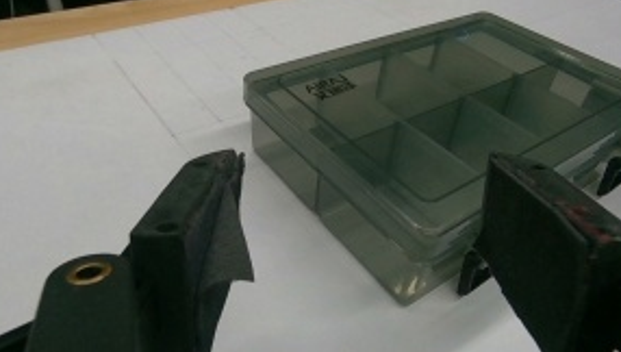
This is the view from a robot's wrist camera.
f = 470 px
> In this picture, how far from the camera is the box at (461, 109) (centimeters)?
Its depth is about 25.4 centimeters.
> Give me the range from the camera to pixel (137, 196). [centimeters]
The camera is 23.6 centimeters from pixel (137, 196).
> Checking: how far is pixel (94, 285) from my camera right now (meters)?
I'd say 0.067 meters.
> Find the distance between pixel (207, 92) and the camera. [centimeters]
Around 31.3 centimeters.
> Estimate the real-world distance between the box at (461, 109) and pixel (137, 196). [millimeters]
About 175 millimeters.
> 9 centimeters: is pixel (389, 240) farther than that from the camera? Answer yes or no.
yes
